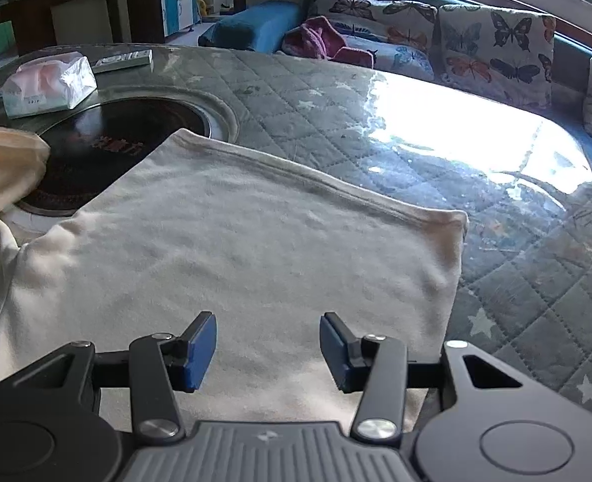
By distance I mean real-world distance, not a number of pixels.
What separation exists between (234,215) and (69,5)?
8.947ft

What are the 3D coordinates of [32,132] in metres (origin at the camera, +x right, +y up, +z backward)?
(-0.345, 0.143, -0.383)

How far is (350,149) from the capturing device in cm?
36.8

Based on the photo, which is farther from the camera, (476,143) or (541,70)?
(541,70)

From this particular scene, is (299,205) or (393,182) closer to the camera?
(299,205)

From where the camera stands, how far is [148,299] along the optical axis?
22.2 centimetres

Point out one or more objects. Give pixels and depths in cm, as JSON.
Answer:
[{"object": "quilted round table", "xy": [517, 234], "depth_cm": 29.5}, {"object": "remote", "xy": [121, 60], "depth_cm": 52.2}, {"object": "black round cooktop", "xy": [106, 143], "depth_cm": 36.4}, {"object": "cream shirt", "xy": [246, 243], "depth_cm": 26.2}]

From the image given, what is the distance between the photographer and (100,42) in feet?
6.785

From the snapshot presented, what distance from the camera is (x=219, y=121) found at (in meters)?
0.397

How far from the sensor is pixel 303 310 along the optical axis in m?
0.224

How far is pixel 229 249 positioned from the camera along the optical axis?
0.257 m

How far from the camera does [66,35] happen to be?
6.651 ft

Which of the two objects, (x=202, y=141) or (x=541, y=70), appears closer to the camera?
(x=202, y=141)

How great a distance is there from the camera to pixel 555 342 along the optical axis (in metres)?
0.216

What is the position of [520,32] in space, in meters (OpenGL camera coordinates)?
(1.103, 0.972, -1.326)

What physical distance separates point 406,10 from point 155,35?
1728mm

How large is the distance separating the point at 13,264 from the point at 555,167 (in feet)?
1.926

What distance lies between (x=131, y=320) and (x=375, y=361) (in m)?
0.171
